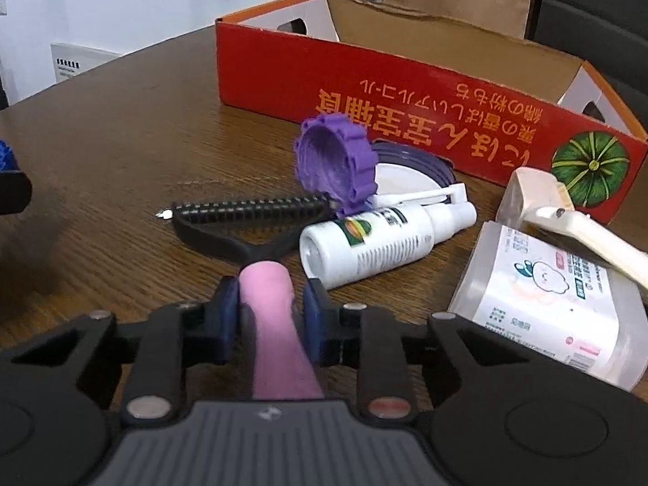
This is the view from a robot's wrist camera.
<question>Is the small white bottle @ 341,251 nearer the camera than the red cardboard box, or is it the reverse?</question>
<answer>The small white bottle.</answer>
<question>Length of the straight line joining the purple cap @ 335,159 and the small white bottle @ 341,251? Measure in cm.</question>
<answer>5.3 centimetres.</answer>
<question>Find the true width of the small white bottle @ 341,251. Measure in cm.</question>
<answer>2.7 centimetres.</answer>
